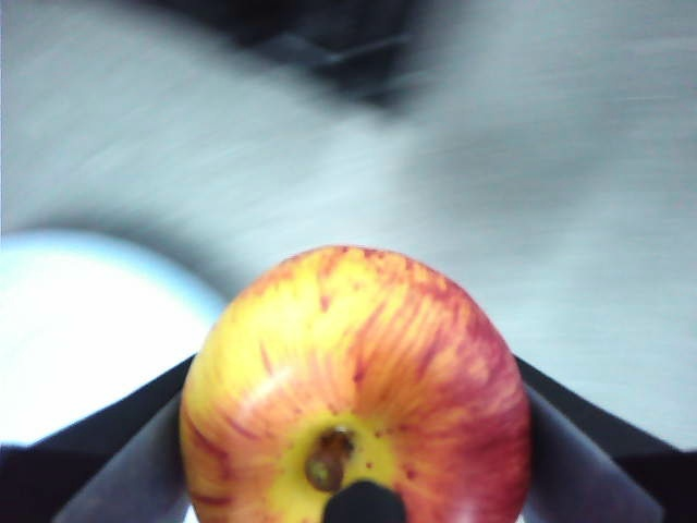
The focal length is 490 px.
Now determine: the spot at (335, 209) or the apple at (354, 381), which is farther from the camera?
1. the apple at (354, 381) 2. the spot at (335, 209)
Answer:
2. the spot at (335, 209)
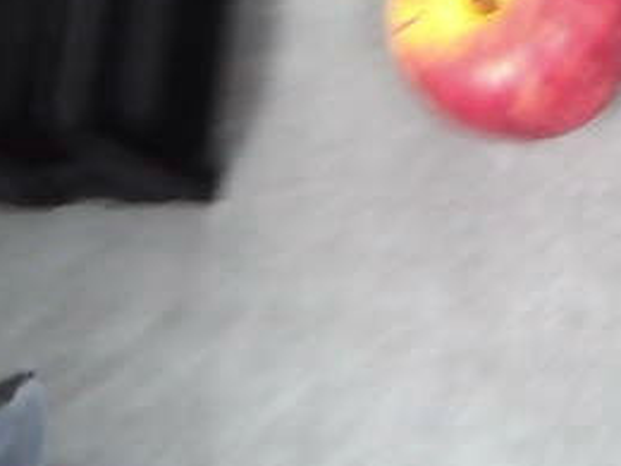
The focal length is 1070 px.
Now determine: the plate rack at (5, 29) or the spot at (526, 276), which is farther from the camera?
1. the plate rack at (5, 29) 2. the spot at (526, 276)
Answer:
1. the plate rack at (5, 29)
